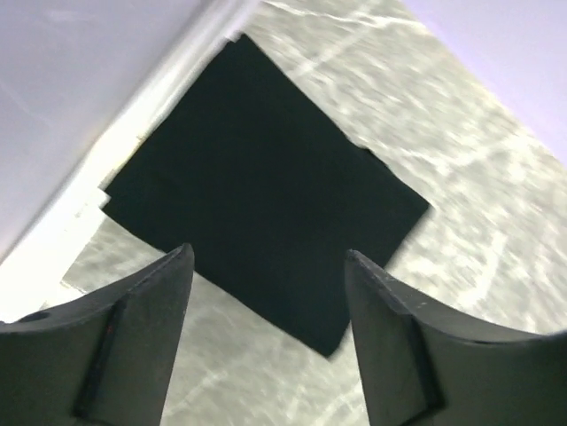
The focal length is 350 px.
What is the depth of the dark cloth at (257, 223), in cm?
41.4
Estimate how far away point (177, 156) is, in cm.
36.5
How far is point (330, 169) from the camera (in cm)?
41.9
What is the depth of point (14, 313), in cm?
31.8
